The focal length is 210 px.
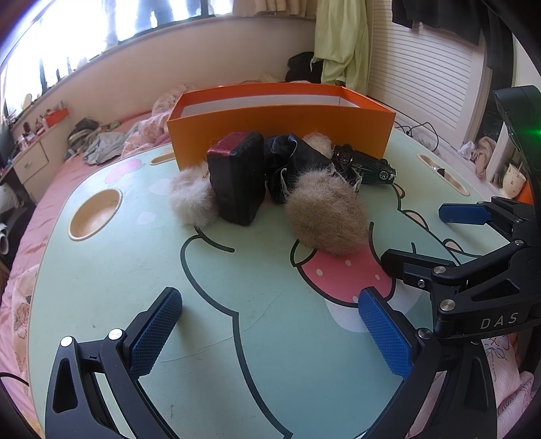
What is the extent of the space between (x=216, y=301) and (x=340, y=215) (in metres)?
0.09

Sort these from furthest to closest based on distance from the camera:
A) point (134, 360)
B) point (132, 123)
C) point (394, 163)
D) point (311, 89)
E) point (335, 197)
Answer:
point (132, 123), point (311, 89), point (394, 163), point (335, 197), point (134, 360)

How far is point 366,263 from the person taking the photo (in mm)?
128

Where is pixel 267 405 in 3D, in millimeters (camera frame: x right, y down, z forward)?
(-2, 85, 73)

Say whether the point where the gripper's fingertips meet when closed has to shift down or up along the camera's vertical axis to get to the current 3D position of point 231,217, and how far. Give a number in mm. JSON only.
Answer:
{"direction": "up", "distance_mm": 43}

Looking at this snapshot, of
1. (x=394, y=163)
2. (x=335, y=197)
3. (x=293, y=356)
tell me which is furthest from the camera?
(x=394, y=163)

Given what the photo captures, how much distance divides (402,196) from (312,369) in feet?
0.59

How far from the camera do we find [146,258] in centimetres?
13.1

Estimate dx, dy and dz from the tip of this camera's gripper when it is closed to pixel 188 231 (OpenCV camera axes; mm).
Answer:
(-62, -33, 18)

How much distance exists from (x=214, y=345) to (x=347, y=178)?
0.15m

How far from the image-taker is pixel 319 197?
0.11 m

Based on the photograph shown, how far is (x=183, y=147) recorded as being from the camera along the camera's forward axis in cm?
15.7

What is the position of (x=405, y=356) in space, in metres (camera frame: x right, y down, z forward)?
(0.049, 0.046, 0.053)

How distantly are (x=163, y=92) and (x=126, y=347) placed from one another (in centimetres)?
149.6

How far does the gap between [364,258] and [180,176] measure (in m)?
0.15

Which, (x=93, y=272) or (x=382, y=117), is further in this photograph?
(x=382, y=117)

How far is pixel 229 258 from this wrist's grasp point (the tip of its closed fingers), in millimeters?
31

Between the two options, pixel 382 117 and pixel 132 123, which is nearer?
pixel 382 117

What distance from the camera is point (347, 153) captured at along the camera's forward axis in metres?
0.18

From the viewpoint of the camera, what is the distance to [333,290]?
0.381ft

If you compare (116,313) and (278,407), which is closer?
(278,407)

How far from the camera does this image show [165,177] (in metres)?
0.20

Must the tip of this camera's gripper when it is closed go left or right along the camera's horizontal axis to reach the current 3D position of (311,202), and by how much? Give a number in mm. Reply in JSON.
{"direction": "right", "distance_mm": 23}

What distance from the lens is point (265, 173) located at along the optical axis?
0.16 metres

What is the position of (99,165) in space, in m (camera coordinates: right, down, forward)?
(-0.780, -0.288, 0.680)

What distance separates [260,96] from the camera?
0.25 metres

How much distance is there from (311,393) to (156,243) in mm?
142
